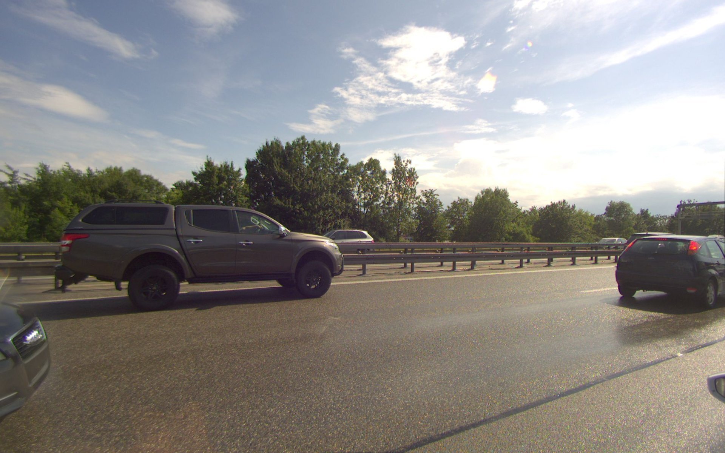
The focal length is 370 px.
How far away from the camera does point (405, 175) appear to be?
1753 inches

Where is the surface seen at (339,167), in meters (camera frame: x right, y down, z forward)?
(-2.83, -6.50, 40.45)

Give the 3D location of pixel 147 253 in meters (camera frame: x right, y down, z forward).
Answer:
(-3.77, 0.40, 6.45)

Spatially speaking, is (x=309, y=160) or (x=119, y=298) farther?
(x=309, y=160)

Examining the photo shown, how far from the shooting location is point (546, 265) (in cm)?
1565

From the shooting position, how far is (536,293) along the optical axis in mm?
8758

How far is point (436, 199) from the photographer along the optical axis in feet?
194

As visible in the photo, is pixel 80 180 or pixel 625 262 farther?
pixel 80 180

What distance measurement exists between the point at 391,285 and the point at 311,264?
97.9 inches

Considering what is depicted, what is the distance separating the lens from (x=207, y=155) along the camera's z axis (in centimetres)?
3400

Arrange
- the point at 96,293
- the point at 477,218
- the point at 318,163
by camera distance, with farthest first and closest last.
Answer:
the point at 477,218
the point at 318,163
the point at 96,293

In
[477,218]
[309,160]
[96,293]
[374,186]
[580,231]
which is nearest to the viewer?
[96,293]

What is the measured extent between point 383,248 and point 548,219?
52163 millimetres

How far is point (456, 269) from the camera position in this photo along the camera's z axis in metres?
13.7

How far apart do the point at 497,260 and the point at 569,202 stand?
2208 inches

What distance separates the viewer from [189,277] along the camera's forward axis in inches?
272

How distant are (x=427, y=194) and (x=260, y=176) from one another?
29.2m

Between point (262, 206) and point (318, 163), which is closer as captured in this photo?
point (262, 206)

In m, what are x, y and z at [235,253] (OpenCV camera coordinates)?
(-2.50, 0.45, 7.17)

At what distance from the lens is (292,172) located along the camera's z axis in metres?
37.9

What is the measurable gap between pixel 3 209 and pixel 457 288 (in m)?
49.2

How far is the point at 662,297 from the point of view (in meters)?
8.32

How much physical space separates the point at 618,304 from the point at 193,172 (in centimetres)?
3349
